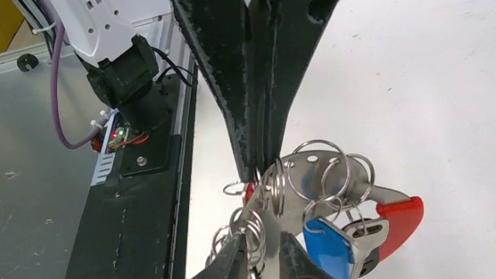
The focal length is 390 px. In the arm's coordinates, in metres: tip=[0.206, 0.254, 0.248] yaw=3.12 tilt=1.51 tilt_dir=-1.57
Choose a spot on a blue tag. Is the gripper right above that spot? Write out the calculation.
Blue tag: at (330, 252)
Spot straight below the gripper: (272, 260)
Gap right in the image ≈ 0.025 m
Gap up in the image ≈ 0.002 m
Image right, in the arm's axes = (cos(yaw), sin(yaw)) = (cos(3.12), sin(3.12)) = (-1.000, 0.022)
Image up, in the arm's axes = (-sin(yaw), cos(yaw)) = (-0.022, -1.000)
Move = gap right × image right + gap up × image up = 0.025 × (-1.000, 0.022) + 0.002 × (-0.022, -1.000) = (-0.025, -0.001) m
Goal = tip + move = (0.206, 0.254) + (-0.025, -0.001) = (0.181, 0.253) m
Distance to move = √((-0.025)² + (-0.001)²) = 0.025 m
Lined up (within 0.02 m)? 0.025 ≥ 0.02, so no
